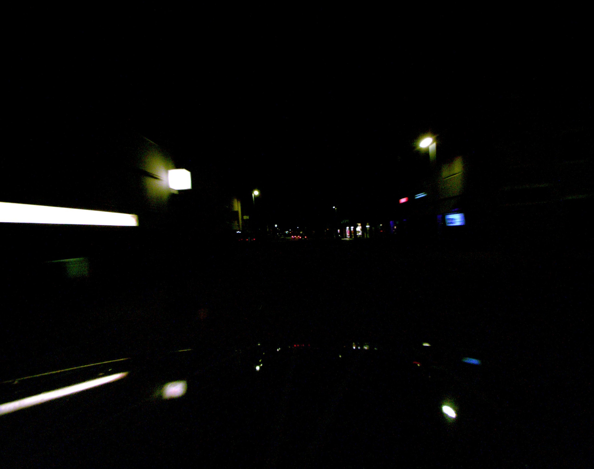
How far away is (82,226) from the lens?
5.46m

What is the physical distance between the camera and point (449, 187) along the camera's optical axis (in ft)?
40.5

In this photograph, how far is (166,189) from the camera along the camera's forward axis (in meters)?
9.09

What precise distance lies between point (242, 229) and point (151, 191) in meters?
14.7

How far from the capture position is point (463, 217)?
1131 centimetres

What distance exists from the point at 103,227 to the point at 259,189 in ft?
137

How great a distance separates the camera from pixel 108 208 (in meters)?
6.30

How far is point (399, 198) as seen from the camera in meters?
18.8

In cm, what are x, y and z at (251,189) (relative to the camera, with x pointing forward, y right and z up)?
(3090, -687, 692)

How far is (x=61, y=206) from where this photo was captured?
2007 mm

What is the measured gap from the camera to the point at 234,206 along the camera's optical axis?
1971 cm

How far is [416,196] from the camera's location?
15.7m

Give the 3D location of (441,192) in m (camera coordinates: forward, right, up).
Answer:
(12.99, 8.93, 2.79)

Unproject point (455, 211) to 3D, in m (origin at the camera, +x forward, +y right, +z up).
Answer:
(12.21, 9.19, 1.47)

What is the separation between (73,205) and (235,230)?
1782cm
